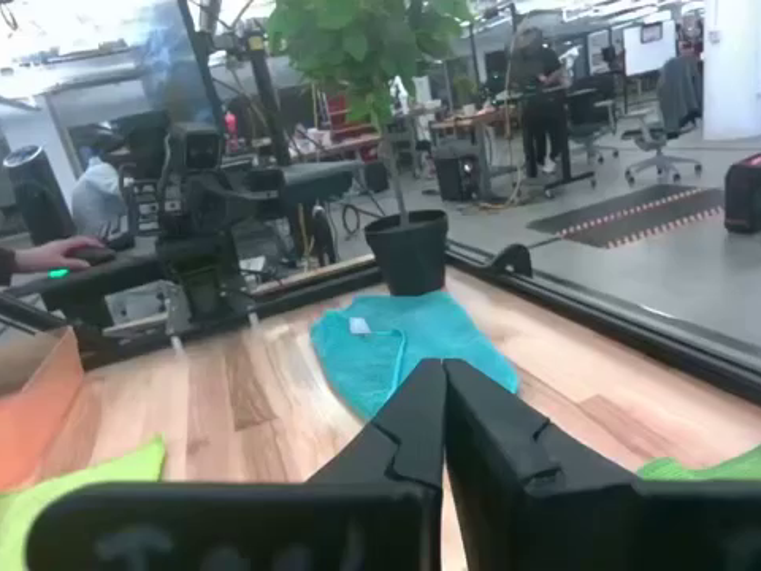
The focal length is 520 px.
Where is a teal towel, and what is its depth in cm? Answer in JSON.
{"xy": [419, 327], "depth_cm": 58.7}
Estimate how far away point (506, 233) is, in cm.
414.1
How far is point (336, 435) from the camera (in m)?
0.43
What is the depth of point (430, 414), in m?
0.08
